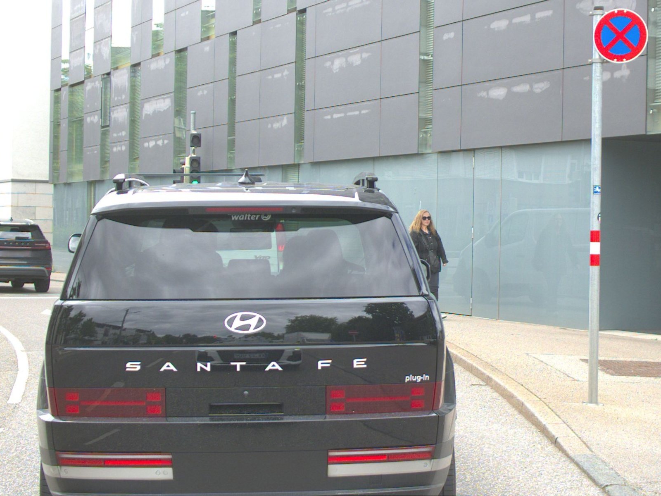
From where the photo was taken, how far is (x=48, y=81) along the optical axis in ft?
182

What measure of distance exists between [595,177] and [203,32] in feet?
57.7

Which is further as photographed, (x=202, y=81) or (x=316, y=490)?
(x=202, y=81)

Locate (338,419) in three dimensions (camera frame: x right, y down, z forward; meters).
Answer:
(0.03, 0.69, 5.70)

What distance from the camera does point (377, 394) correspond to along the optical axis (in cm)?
580

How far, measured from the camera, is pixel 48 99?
55406 mm

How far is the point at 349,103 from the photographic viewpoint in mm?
28032

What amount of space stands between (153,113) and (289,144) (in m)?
10.5

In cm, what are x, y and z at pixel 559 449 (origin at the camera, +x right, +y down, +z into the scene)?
(155, 136, 955)

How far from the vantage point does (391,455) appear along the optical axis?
584 cm

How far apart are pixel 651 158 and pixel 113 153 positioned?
25.8 metres

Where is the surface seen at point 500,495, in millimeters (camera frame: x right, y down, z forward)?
(961, 1392, 8014)

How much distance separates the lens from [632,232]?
20.6 m

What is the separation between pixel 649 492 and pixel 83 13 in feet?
135

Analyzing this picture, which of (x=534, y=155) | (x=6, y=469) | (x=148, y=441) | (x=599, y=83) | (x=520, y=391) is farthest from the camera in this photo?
(x=534, y=155)

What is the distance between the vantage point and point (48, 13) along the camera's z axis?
182 feet

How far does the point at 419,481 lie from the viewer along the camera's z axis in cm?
580

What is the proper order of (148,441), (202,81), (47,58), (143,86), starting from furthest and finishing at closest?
(47,58) > (143,86) > (202,81) > (148,441)

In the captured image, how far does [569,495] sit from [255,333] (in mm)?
3098

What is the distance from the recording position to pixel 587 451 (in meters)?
9.16

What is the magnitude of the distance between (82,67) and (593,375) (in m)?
36.1

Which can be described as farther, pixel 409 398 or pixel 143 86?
pixel 143 86

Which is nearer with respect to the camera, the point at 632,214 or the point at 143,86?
the point at 632,214
